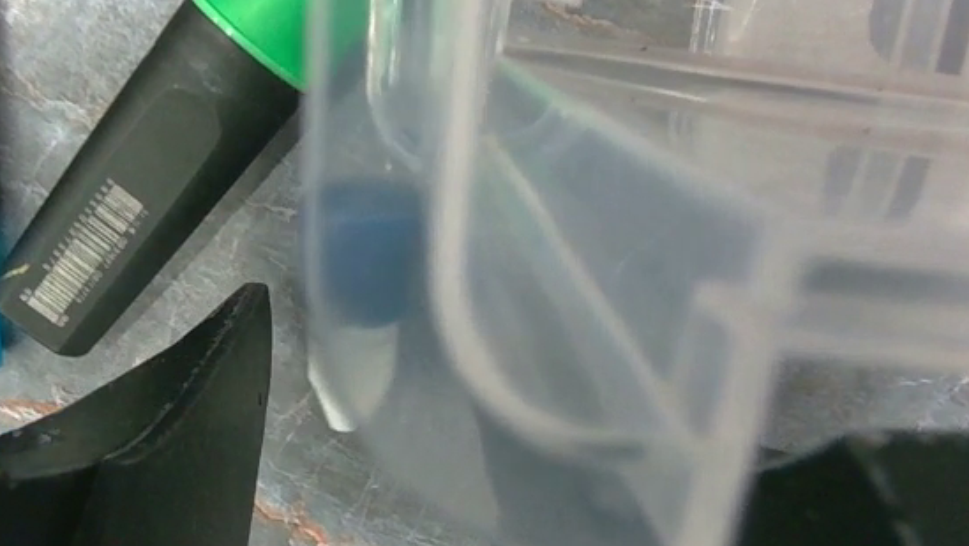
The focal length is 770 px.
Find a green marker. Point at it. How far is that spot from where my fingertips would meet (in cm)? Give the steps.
Where the fingertips would meet: at (367, 297), depth ≈ 15.0 cm
Green marker: at (210, 94), depth ≈ 13.4 cm
Forward = object depth - fingertip depth = 13.4 - 15.0 = -1.6 cm
Right of the fingertips ≈ -2.7 cm
Down from the fingertips ≈ -3.7 cm
Distance = √(forward² + right² + down²) = √((-1.6)² + (-2.7)² + (-3.7)²) = 4.9 cm
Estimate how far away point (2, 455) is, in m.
0.072
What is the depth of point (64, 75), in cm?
15.0
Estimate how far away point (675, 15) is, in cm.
14.5
